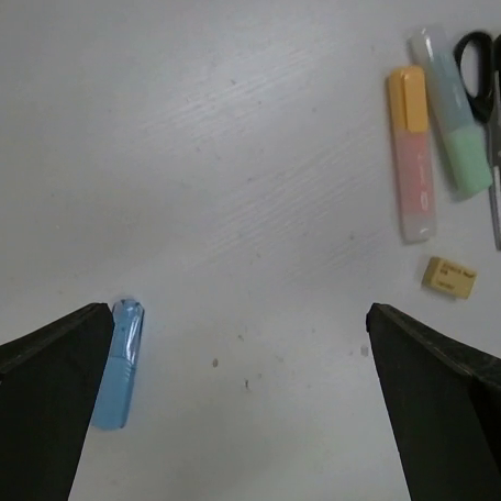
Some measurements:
From the look of it, the pink pen at (408, 82) is 284 millimetres from the camera.
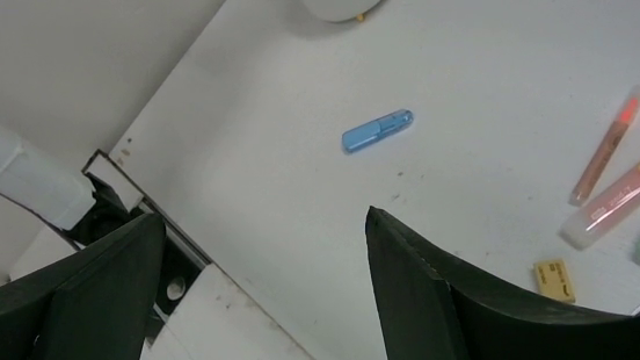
From the look of it, the orange-red pen at (630, 108) is 398 millimetres from the camera.
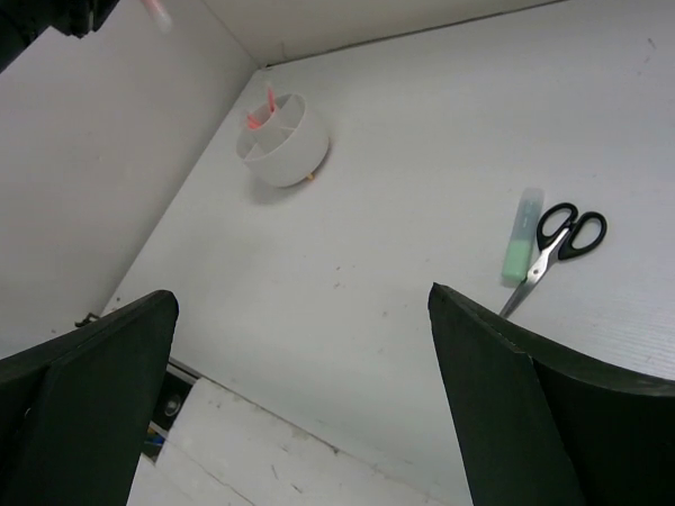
From the look of it, the green highlighter at (519, 253) is 470 millimetres from the camera.
